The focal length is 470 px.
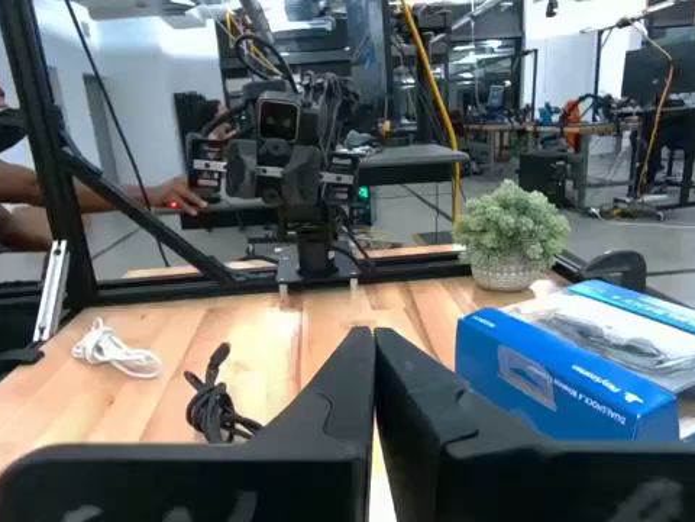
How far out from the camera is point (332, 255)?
2.373 feet

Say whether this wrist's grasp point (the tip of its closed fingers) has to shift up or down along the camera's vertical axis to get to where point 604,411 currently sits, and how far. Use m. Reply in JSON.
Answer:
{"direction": "down", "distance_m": 0.078}

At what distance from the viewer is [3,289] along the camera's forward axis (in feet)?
2.356

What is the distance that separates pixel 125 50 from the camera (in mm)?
4616

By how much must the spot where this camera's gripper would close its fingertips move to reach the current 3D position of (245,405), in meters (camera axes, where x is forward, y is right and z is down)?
(0.321, -0.102, 0.114)

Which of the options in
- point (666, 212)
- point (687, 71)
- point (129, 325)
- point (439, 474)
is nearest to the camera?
point (439, 474)

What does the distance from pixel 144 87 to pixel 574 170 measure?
4235 millimetres

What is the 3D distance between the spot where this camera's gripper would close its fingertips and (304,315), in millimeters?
520

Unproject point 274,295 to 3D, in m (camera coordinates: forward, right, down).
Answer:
(0.701, -0.110, 0.051)

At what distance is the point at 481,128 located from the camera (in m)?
4.979

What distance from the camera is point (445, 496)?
61 millimetres

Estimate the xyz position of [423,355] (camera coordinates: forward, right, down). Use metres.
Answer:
(0.088, 0.014, 0.018)

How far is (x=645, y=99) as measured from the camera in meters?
3.734

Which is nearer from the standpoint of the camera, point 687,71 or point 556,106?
point 687,71

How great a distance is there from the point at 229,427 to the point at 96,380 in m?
0.209

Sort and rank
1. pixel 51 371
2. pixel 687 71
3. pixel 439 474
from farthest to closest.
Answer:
pixel 687 71 → pixel 51 371 → pixel 439 474

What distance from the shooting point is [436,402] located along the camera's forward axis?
0.229 ft

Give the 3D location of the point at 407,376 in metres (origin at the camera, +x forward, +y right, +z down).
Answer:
(0.079, 0.010, 0.019)

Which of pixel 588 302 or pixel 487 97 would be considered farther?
pixel 487 97

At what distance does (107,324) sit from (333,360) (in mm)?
635

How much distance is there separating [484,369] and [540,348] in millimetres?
56

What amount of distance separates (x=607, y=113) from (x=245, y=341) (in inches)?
178.31

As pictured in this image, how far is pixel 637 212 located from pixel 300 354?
13.653ft

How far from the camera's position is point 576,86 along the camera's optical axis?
474.1 centimetres

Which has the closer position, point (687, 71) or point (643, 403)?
point (643, 403)

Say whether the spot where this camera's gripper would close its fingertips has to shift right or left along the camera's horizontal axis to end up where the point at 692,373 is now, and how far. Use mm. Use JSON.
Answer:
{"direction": "right", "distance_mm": 231}

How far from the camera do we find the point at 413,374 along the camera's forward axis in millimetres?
79
